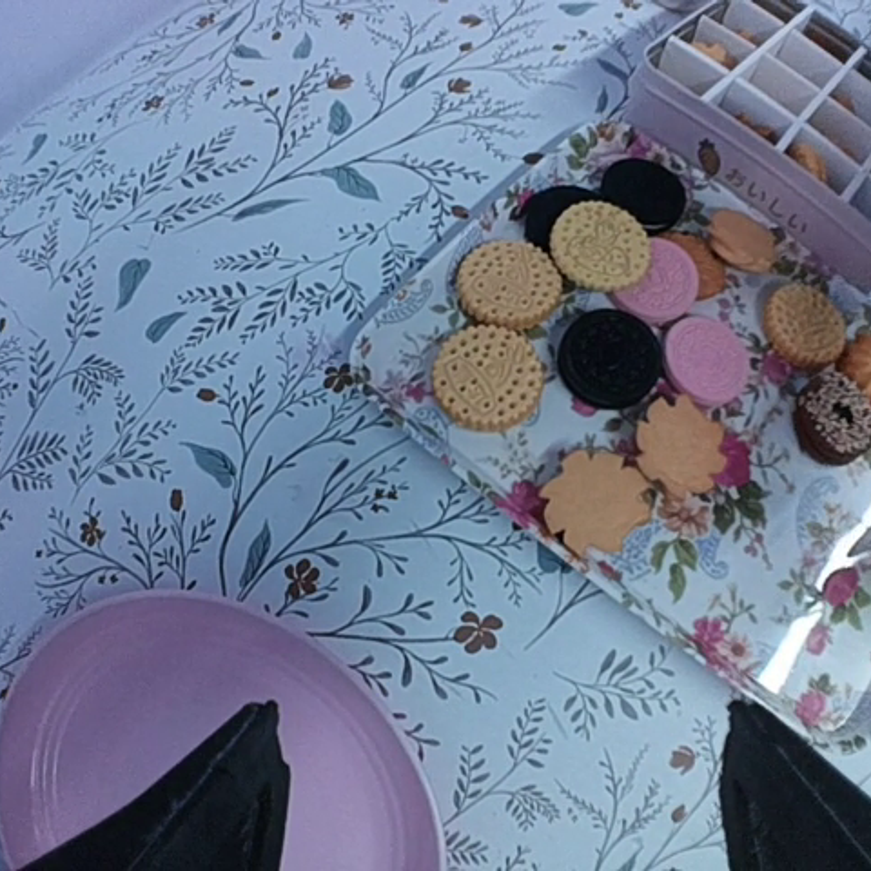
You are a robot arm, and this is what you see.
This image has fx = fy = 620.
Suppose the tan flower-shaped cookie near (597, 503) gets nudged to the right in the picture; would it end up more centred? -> no
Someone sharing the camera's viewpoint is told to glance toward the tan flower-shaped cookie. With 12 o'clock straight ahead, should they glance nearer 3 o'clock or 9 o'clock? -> 3 o'clock
